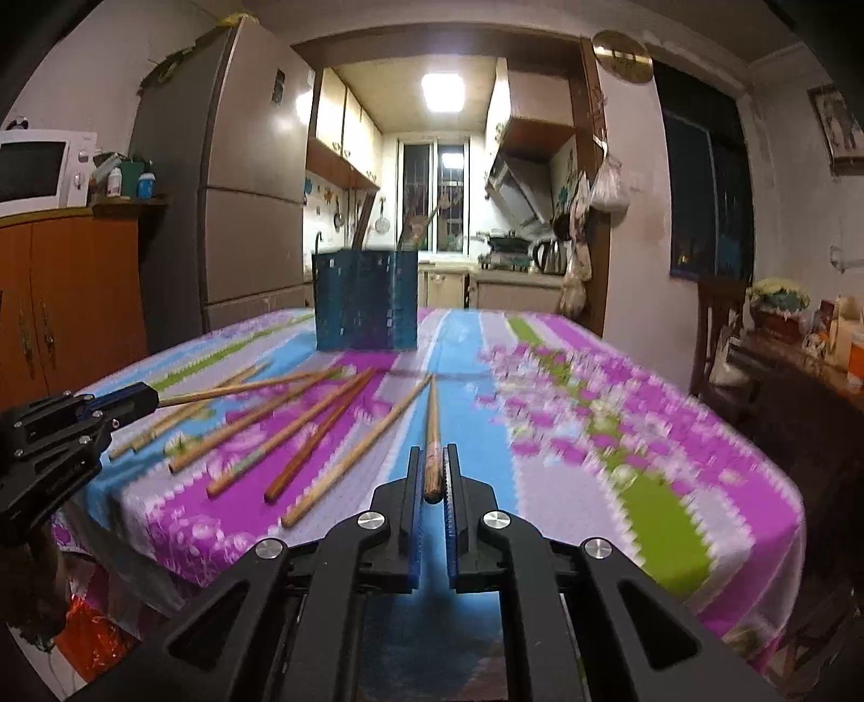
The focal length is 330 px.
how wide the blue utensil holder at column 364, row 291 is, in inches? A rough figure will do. Around 5 in
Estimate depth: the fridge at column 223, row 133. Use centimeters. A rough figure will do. Around 65 cm
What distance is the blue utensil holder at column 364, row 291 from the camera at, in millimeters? Around 415 mm
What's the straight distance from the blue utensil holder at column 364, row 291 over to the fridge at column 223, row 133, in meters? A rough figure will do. Around 0.83 m
